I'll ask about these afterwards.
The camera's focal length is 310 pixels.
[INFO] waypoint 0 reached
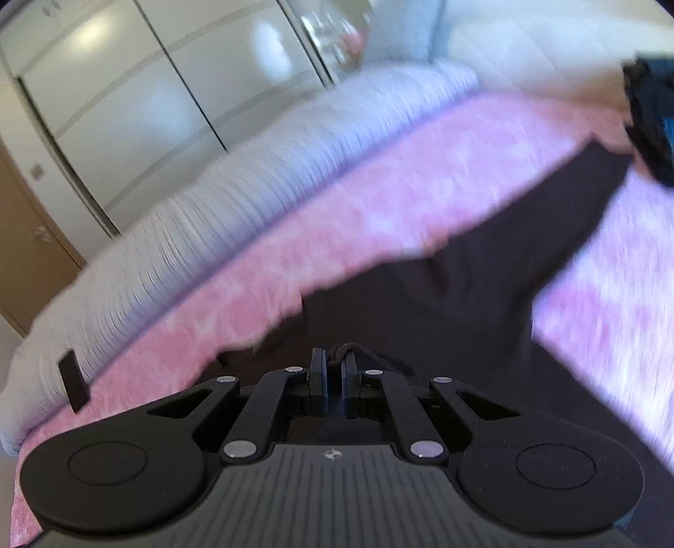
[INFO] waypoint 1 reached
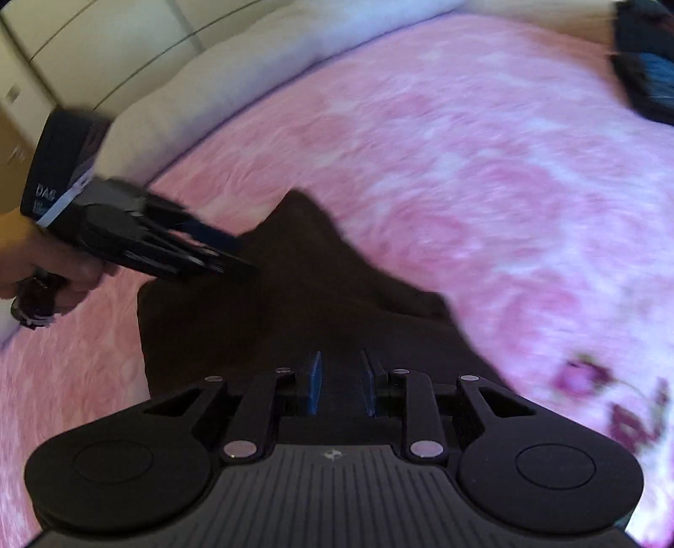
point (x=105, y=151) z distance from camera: 51.4 cm
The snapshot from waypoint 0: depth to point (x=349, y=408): 9.6 cm
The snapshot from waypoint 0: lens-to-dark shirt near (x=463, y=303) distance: 34.6 cm
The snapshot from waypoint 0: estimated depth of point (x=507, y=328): 29.3 cm
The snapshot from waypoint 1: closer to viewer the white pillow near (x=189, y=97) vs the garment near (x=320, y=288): The garment
